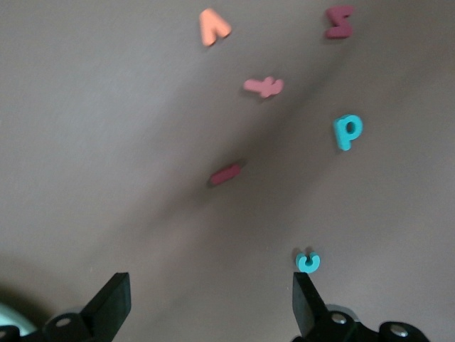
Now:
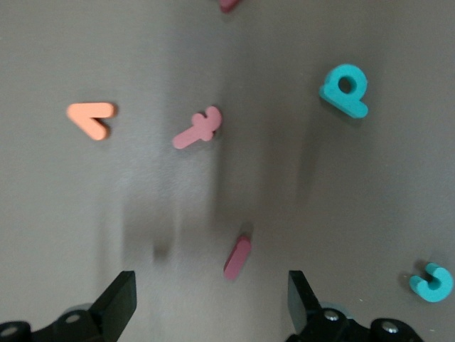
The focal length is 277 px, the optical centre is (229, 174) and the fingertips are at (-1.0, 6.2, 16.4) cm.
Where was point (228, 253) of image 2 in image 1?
[221, 168]
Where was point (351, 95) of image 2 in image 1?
[348, 135]
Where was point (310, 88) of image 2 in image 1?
[332, 114]
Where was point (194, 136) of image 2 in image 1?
[258, 88]
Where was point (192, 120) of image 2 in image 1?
[266, 78]
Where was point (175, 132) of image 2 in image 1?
[249, 76]
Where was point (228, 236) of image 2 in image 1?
[229, 158]
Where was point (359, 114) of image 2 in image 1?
[344, 147]
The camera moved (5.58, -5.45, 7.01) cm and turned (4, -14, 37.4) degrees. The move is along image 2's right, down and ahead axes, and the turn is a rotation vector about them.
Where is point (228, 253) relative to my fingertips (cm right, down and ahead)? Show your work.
In image 1: (221, 168)
Lens distortion: small
Without the rotation = (221, 168) rotated by (-4, 14, -37.4) degrees = (289, 171)
Shift in y = 171 - 253 = -82 px
Pixels from centre = 171 - 174 = -3 px
Depth = (focal length · move down - pixels from centre · move ahead) / shift = (277 · (-5.45) - (-3) · 7.01) / (-82) = (-1509.65 - (-21.03)) / (-82) = -1488.62 / (-82) = 18.2 cm
Right of the camera = (x - centre x) · depth / focal length = (228 - 229) · 18.2 / 277 = -0.1 cm
Down from the camera = (y - centre y) · depth / focal length = (253 - 174) · 18.2 / 277 = 5.2 cm
Offset = (right, down, depth) - fingertips = (-0.1, 5.2, 18.2) - (-1.0, 6.2, 16.4) = (0.9, -1.0, 1.8) cm
Would the fingertips close on that exact spot? no
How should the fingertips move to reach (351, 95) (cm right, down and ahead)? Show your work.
In image 1: (348, 135)
Lens distortion: small
Without the rotation = (348, 135) rotated by (-4, 14, -37.4) degrees = (380, 56)
Shift in y = 56 - 95 = -39 px
Pixels from centre = 56 - 174 = -118 px
Depth = (focal length · move down - pixels from centre · move ahead) / shift = (277 · (-5.45) - (-118) · 7.01) / (-39) = (-1509.65 - (-827.18)) / (-39) = -682.47 / (-39) = 17.5 cm
Right of the camera = (x - centre x) · depth / focal length = (351 - 229) · 17.5 / 277 = 7.7 cm
Down from the camera = (y - centre y) · depth / focal length = (95 - 174) · 17.5 / 277 = -5.0 cm
Offset = (right, down, depth) - fingertips = (7.7, -5.0, 17.5) - (-1.0, 6.2, 16.4) = (8.7, -11.2, 1.1) cm
Would the fingertips close on that exact spot? no
